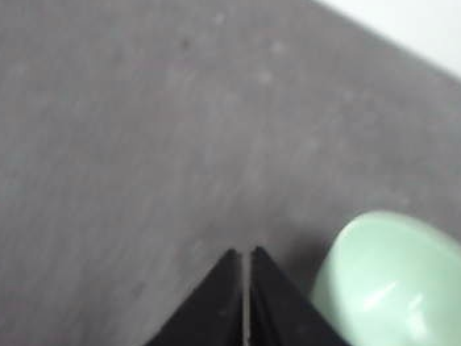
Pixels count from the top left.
Straight-line range from the fingertips to the bowl at pixel column 435, row 332: 258 mm.
